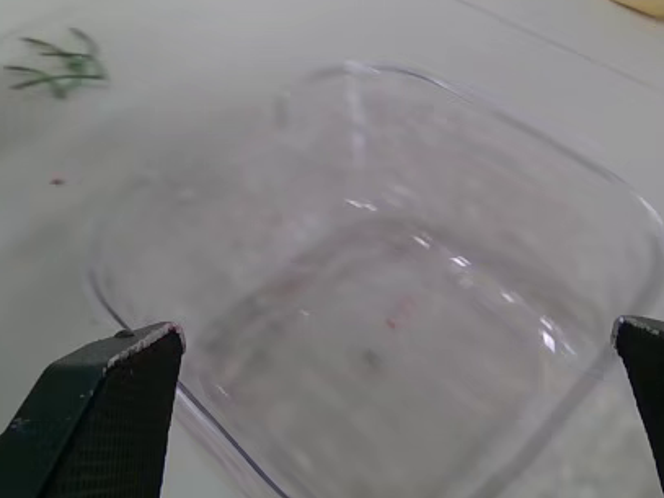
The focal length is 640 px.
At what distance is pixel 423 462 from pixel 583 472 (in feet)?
0.182

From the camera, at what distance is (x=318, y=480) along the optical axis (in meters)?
0.223

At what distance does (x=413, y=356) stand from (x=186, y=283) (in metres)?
0.104

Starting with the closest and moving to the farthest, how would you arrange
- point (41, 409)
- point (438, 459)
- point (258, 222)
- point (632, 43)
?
1. point (41, 409)
2. point (438, 459)
3. point (258, 222)
4. point (632, 43)

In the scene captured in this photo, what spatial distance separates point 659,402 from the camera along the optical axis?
0.088 meters

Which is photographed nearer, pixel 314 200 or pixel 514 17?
pixel 314 200

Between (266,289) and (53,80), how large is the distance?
0.210m

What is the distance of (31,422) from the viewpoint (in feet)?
0.213

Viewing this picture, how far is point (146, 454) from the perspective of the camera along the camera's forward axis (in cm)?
8.1

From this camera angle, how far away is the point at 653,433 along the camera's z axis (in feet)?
0.293

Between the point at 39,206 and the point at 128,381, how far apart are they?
272mm

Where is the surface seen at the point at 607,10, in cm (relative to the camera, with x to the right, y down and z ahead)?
(17.2, -14.8, 40.6)

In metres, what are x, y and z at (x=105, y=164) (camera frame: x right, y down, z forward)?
(-0.117, -0.044, 0.338)

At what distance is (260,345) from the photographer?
0.856ft

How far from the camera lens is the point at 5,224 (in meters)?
0.314

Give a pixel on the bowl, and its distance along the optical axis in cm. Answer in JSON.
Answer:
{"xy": [376, 306], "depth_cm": 27.0}

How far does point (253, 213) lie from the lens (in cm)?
30.8

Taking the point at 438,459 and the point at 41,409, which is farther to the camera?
the point at 438,459
